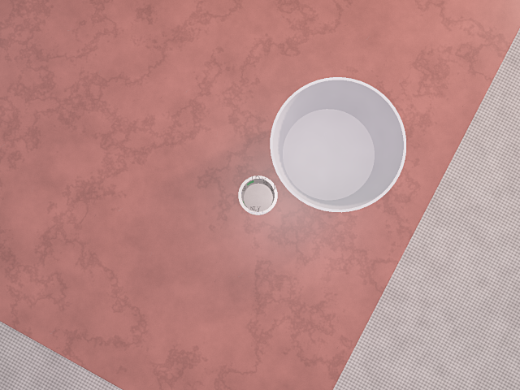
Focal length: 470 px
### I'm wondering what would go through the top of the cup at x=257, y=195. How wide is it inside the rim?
~4.3 cm

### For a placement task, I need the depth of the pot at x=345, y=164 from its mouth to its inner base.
~8.4 cm

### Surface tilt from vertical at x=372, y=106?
~10 deg

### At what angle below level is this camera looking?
~86 deg

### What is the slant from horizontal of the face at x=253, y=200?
~0 deg

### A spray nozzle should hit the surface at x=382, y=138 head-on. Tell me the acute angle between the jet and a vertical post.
~78 deg

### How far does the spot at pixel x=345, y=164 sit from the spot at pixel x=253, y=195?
~13.9 cm

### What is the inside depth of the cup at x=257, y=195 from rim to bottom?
~6.0 cm

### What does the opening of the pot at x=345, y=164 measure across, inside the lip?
~16.3 cm

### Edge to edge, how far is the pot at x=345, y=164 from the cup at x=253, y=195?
~1.0 cm

